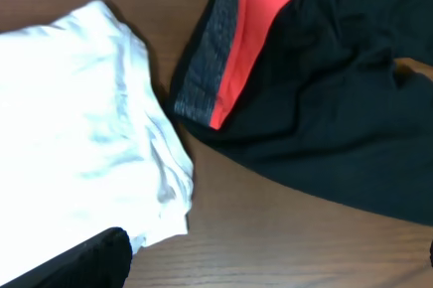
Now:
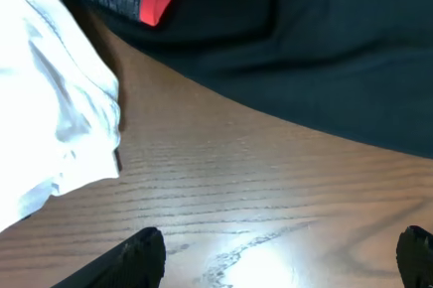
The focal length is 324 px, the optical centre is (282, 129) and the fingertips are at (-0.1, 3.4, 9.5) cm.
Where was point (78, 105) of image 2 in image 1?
[169, 180]
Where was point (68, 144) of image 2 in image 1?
[162, 205]
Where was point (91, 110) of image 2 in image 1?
[177, 184]
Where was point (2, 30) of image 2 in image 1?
[135, 135]
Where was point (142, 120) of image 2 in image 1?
[205, 194]
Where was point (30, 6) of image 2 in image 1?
[151, 121]
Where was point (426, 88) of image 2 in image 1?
[415, 168]
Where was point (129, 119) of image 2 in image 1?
[197, 192]
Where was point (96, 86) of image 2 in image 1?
[181, 169]
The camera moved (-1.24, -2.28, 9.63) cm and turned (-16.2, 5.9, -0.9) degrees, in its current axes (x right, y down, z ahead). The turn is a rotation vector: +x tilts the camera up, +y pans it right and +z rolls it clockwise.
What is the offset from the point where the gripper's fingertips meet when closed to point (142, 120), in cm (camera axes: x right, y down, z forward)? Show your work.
Match in image 1: (205, 194)
Lens distortion: small
Corrected for the turn = (205, 194) rotated by (16.2, -5.9, 0.9) degrees = (170, 100)
Shift in x = 170 - 142 = 28 px
Pixels from centre = 170 - 282 = -112 px
Depth = (focal length · move right - pixels from centre · move ahead) / shift = (324 · (-1.24) - (-112) · 9.63) / 28 = (-401.76 - (-1078.56)) / 28 = 676.8 / 28 = 24.2 cm
Right of the camera = (x - centre x) · depth / focal length = (142 - 282) · 24.2 / 324 = -10.5 cm
Down from the camera = (y - centre y) · depth / focal length = (120 - 129) · 24.2 / 324 = -0.7 cm
From the fingertips = (right, down, depth) - fingertips = (-10.5, -0.7, 24.2) - (-0.1, 3.4, 9.5) = (-10.4, -4.1, 14.7) cm
If I closed now, would that point be between the fingertips? no
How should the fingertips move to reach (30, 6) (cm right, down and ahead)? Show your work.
Match in image 1: (151, 121)
Lens distortion: small
Corrected for the turn = (151, 121) rotated by (16.2, -5.9, 0.9) degrees = (103, 21)
Shift in x = 103 - 30 = 73 px
Pixels from centre = 103 - 282 = -179 px
Depth = (focal length · move right - pixels from centre · move ahead) / shift = (324 · (-1.24) - (-179) · 9.63) / 73 = (-401.76 - (-1723.77)) / 73 = 1322.01 / 73 = 18.1 cm
Right of the camera ≈ -14.3 cm
Down from the camera ≈ -7.0 cm
From the fingertips = (right, down, depth) - fingertips = (-14.3, -7.0, 18.1) - (-0.1, 3.4, 9.5) = (-14.2, -10.4, 8.6) cm
If I closed now, would that point be between the fingertips? no
